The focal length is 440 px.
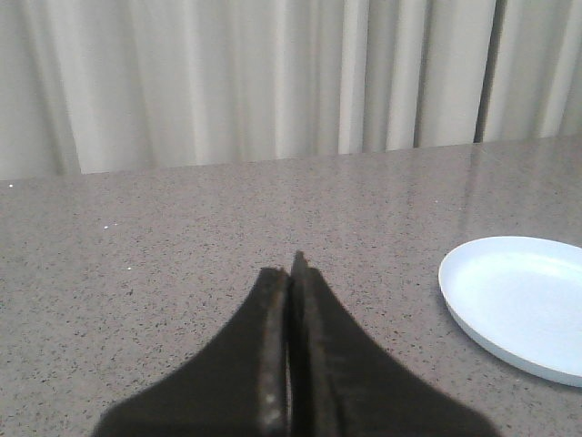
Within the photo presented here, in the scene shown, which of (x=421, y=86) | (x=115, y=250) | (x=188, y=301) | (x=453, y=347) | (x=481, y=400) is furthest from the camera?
(x=421, y=86)

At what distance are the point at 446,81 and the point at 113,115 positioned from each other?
0.534 m

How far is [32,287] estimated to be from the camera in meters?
0.435

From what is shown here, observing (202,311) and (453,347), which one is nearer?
(453,347)

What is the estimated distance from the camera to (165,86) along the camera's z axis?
674 mm

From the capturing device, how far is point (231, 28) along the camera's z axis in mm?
662

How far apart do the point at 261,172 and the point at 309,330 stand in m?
0.608

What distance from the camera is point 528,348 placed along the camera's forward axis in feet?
1.138

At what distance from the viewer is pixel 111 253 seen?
48.6 cm

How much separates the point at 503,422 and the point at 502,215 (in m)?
0.305

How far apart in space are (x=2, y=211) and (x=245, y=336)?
0.628 metres

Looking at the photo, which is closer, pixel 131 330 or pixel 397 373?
pixel 397 373

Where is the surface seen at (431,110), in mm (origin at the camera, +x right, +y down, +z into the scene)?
(240, -150, 768)

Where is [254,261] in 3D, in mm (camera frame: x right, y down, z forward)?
(-39, 66, 465)

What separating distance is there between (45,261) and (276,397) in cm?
49.0

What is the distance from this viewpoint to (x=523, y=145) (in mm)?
764

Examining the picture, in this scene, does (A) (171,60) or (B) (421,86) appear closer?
(A) (171,60)

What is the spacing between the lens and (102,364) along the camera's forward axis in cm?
34.4

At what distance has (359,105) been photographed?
71.9 cm

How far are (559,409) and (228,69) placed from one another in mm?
579

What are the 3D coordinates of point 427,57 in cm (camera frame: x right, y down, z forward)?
(22.1, -22.8, 72.9)

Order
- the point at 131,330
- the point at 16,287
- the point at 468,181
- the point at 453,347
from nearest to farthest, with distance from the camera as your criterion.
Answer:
the point at 453,347 → the point at 131,330 → the point at 16,287 → the point at 468,181

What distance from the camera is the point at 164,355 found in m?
0.350
